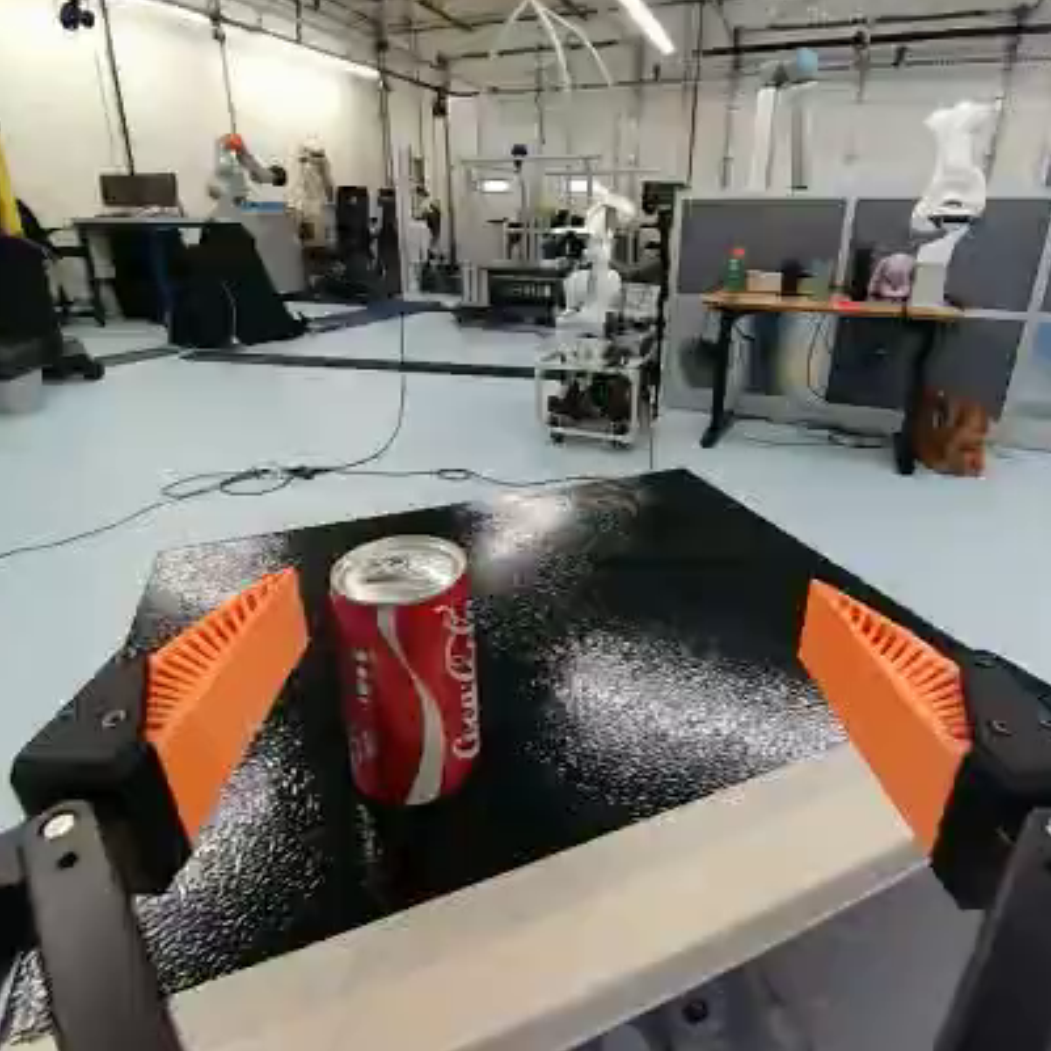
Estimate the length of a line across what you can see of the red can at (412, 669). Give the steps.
True span ≈ 6.6 cm
Endpoints: (340, 676), (476, 664)
Apparent span = sqrt((476 - 340)^2 + (676 - 664)^2) = 137 px
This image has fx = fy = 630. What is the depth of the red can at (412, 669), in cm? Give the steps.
Distance = focal length * true span / apparent span = 630 * 6.6 / 137 = 30.4 cm
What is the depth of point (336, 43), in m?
7.619
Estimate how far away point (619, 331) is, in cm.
312.8
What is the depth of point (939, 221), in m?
2.353
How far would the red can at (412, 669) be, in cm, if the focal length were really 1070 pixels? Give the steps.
Distance = focal length * true span / apparent span = 1070 * 6.6 / 137 = 51.5 cm
